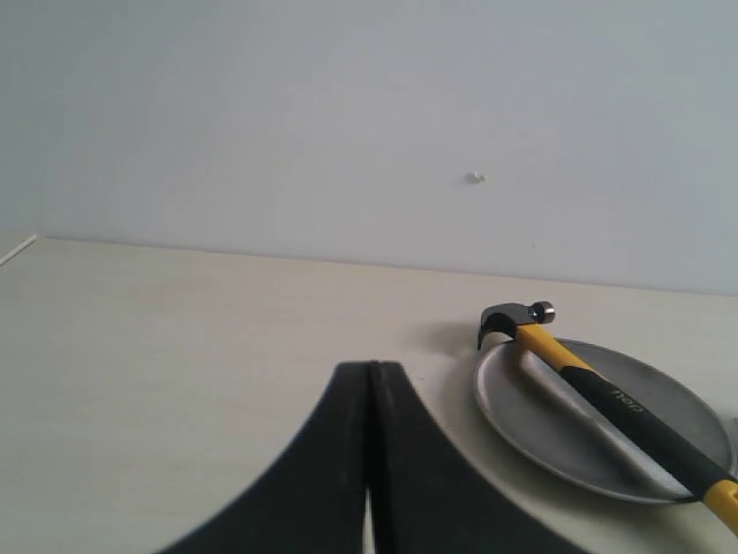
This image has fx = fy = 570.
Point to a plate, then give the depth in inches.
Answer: x=525, y=410, 18.6 in
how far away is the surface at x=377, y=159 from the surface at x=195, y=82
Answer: Roughly 8.4 in
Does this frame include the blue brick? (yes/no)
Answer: No
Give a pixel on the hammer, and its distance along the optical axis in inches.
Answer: x=599, y=387, 18.0 in
